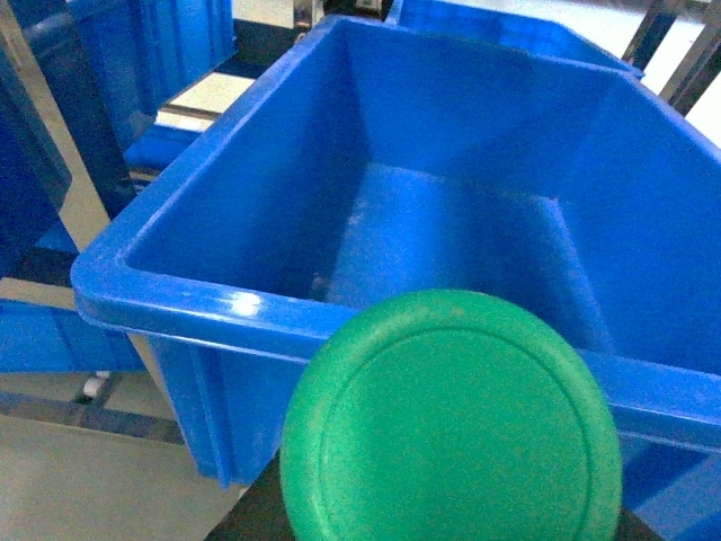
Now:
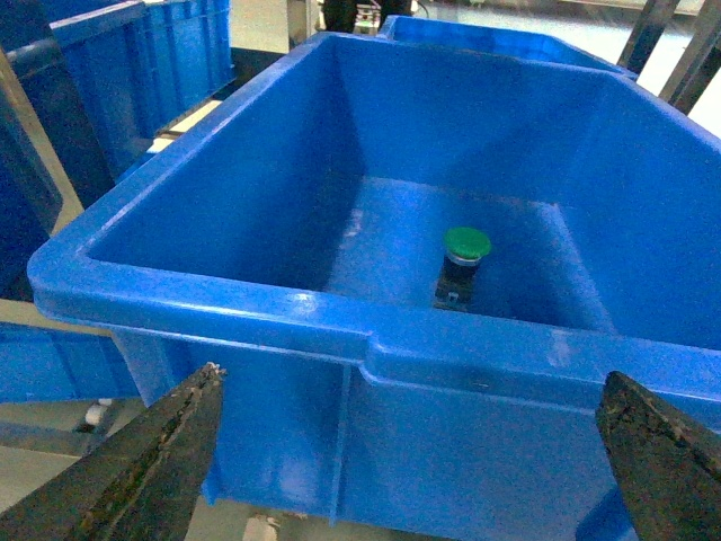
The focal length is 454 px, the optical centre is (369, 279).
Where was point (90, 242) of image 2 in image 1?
[127, 250]
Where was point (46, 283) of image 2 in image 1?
[90, 291]
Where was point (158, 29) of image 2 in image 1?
[162, 1]
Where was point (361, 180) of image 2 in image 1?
[365, 167]
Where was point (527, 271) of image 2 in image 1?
[526, 266]
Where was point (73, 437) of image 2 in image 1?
[70, 408]
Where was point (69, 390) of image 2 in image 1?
[67, 362]
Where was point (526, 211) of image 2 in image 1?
[526, 205]
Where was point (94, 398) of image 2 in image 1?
[91, 371]
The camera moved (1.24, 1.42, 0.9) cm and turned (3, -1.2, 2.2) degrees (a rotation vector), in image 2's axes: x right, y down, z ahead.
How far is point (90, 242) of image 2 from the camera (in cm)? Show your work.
Match in image 1: (127, 250)
Lens distortion: small
With the camera's turn undone = (127, 250) rotated by (-3, 1.2, -2.2) degrees = (139, 283)
Parallax in x = 139 − 90 = 49 px
Pixels from centre = 139 − 369 = -230 px
Depth = (focal length × move right − pixels from centre × move ahead) / parallax = (454 × 1.24 − (-230) × 0.9) / 49 = (562.96 − (-207)) / 49 = 769.96 / 49 = 15.7 cm
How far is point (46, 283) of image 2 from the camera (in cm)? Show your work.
Match in image 1: (90, 291)
Lens distortion: small
With the camera's turn undone = (90, 291) rotated by (-3, 1.2, -2.2) degrees = (103, 325)
Parallax in x = 103 − 46 = 57 px
Pixels from centre = 103 − 369 = -266 px
Depth = (focal length × move right − pixels from centre × move ahead) / parallax = (454 × 1.24 − (-266) × 0.9) / 57 = (562.96 − (-239.4)) / 57 = 802.36 / 57 = 14.1 cm
